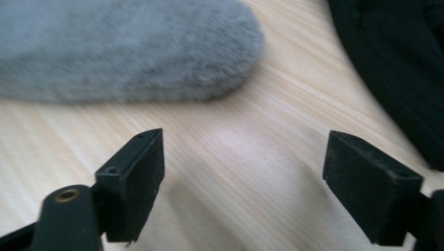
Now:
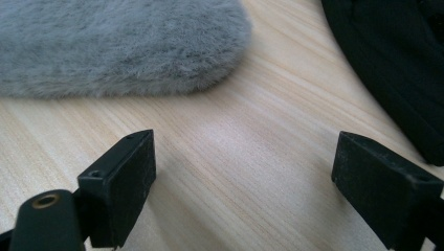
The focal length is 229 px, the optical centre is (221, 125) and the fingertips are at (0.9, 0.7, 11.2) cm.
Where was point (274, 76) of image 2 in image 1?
[285, 84]
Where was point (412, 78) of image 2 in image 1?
[417, 88]
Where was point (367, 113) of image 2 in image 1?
[374, 120]
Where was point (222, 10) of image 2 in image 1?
[238, 24]
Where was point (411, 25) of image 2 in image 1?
[417, 36]
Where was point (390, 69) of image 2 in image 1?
[396, 78]
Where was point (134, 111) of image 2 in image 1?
[154, 116]
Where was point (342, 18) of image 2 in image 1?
[350, 27]
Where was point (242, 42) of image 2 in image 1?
[256, 53]
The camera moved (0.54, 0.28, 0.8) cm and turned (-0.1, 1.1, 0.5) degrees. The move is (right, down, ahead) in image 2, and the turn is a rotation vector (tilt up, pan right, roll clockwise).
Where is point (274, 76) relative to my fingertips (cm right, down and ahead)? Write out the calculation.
In image 1: (285, 84)
Lens distortion: small
Corrected for the turn = (285, 84) rotated by (0.1, -1.1, -0.5) degrees = (280, 83)
Parallax in y = 83 - 76 = 7 px, too small to triangulate
Estimated depth ≈ 13.2 cm
Right of the camera = (x - centre x) · depth / focal length = (274 - 221) · 13.2 / 229 = 3.1 cm
Down from the camera = (y - centre y) · depth / focal length = (76 - 125) · 13.2 / 229 = -2.8 cm
From the fingertips = (right, down, depth) - fingertips = (3.1, -2.8, 13.2) - (0.9, 0.7, 11.2) = (2.2, -3.5, 2.0) cm
Between the fingers? no
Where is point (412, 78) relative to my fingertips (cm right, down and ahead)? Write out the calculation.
In image 1: (417, 88)
Lens distortion: small
Corrected for the turn = (417, 88) rotated by (0.1, -1.1, -0.5) degrees = (409, 87)
Parallax in y = 87 - 78 = 9 px, too small to triangulate
Estimated depth ≈ 12.0 cm
Right of the camera = (x - centre x) · depth / focal length = (412 - 221) · 12.0 / 229 = 10.0 cm
Down from the camera = (y - centre y) · depth / focal length = (78 - 125) · 12.0 / 229 = -2.5 cm
From the fingertips = (right, down, depth) - fingertips = (10.0, -2.5, 12.0) - (0.9, 0.7, 11.2) = (9.1, -3.2, 0.8) cm
Between the fingers? no
